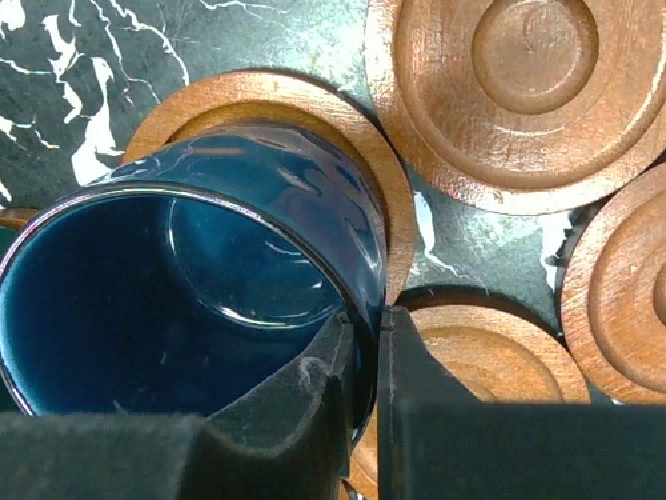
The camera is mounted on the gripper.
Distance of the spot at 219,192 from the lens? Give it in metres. 0.119 m
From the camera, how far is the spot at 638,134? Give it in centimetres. 18.2 cm
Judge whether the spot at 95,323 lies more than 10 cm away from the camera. yes
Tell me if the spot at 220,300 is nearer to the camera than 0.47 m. yes
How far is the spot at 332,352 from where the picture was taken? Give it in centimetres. 10.8 cm
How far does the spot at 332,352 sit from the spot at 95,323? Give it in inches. 3.4 in
